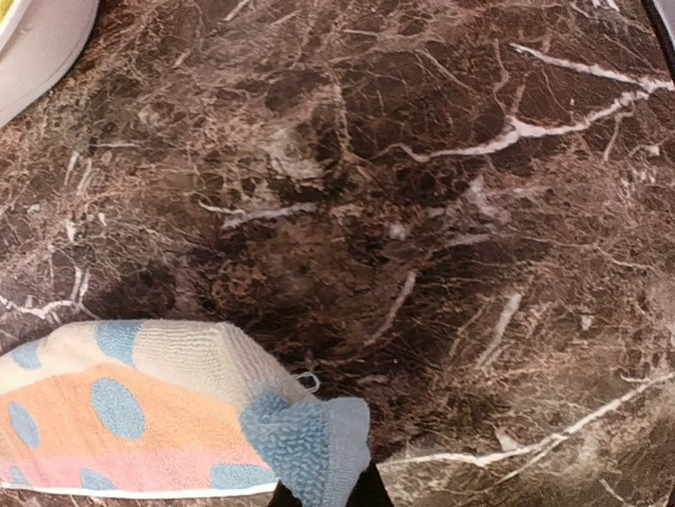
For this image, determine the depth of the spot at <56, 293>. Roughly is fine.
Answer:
196 mm
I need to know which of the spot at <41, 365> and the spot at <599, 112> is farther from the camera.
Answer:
the spot at <41, 365>
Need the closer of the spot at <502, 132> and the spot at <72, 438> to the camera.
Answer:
the spot at <502, 132>
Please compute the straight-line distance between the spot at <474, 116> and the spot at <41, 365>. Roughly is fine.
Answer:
303 mm
